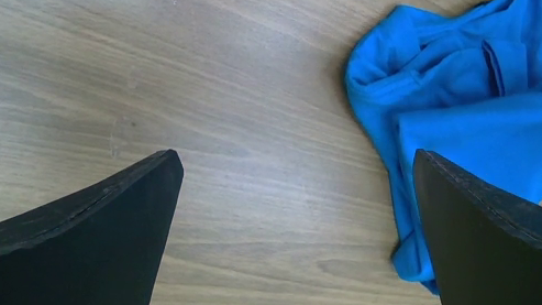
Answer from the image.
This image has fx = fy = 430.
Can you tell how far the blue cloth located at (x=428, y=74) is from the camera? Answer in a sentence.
It's about 29.8 centimetres away.

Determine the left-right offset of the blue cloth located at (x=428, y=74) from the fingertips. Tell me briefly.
From here, 8.6 centimetres right.

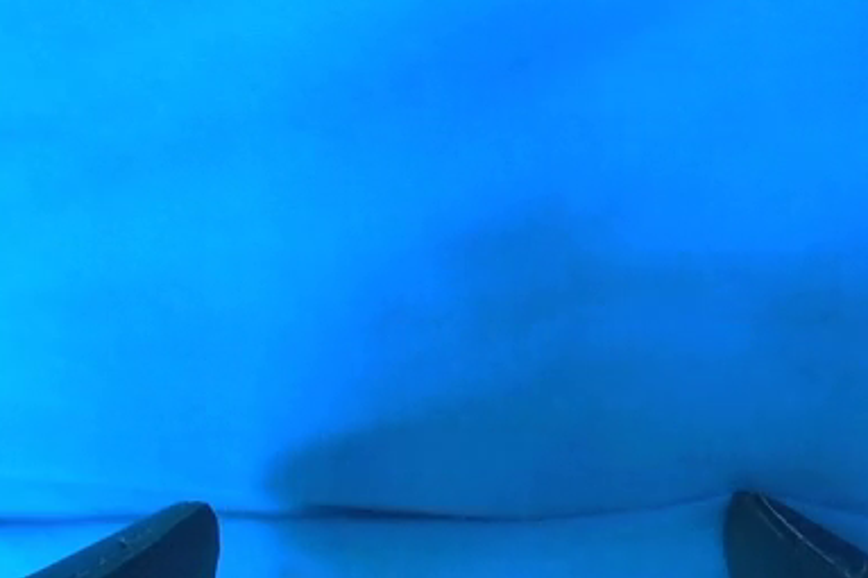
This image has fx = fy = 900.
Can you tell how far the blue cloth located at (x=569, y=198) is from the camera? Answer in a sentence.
It's about 14.3 centimetres away.

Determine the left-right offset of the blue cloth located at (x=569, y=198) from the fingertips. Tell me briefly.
From here, 1.6 centimetres right.

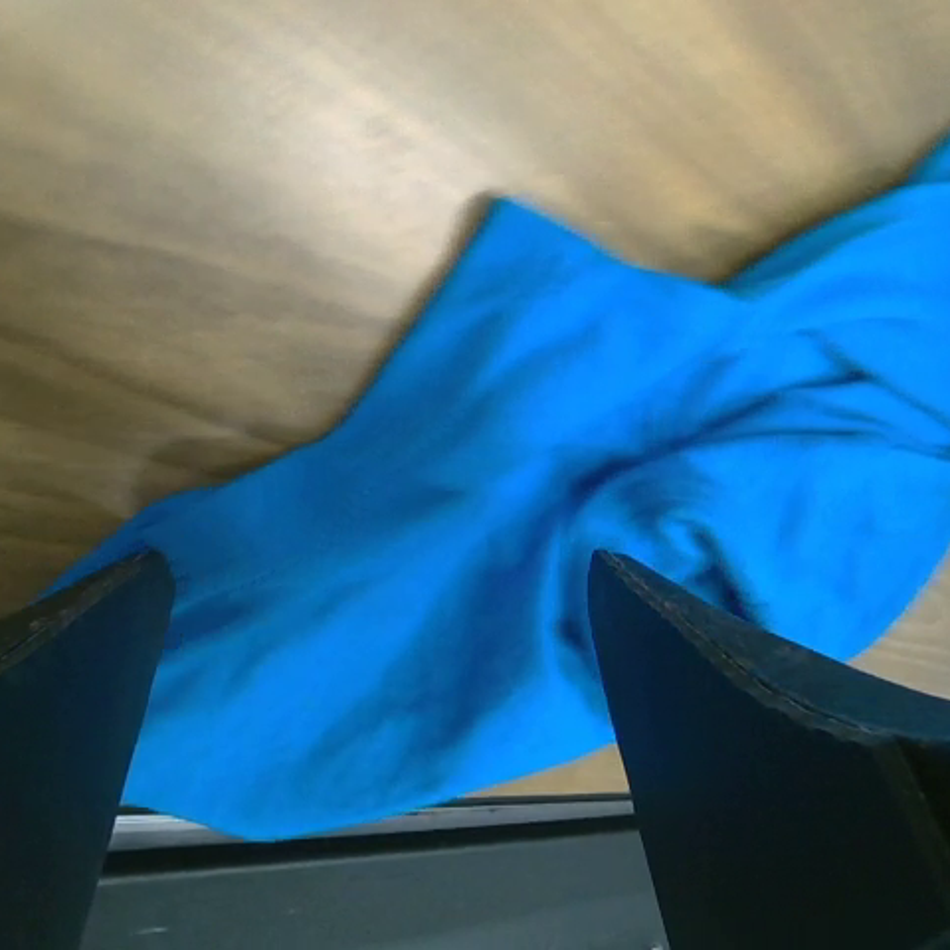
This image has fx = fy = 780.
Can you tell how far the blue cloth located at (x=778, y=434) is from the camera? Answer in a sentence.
It's about 21.0 centimetres away.

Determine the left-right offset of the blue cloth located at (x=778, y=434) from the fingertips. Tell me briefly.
From here, 10.8 centimetres right.

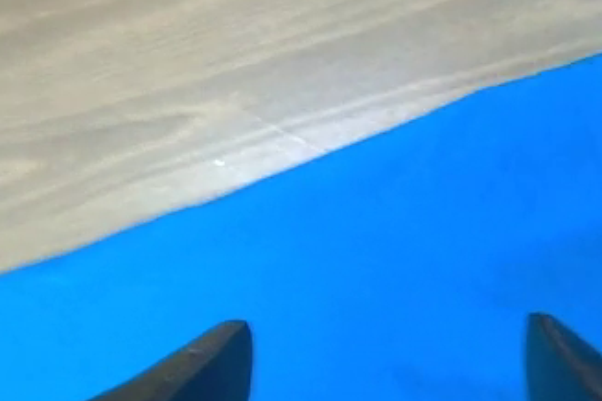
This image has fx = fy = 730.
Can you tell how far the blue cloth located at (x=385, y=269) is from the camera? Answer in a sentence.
It's about 26.1 centimetres away.

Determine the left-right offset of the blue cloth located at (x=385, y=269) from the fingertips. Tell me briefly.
From here, 0.4 centimetres left.

